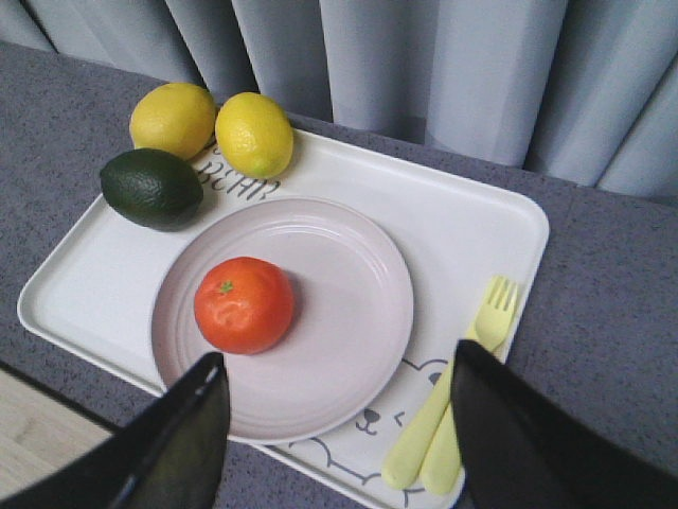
Seen from the camera, point <575, 400> lies at a depth of 0.356 m.
The distance between the lens and point <285, 287> is 0.371 m.
The distance between the lens and point <120, 34> is 0.527 m.
Of point <207, 267> and point <344, 440>, the one sitting further away is point <207, 267>.
Of point <512, 440> and point <285, 463>, the camera is farther from point <285, 463>.
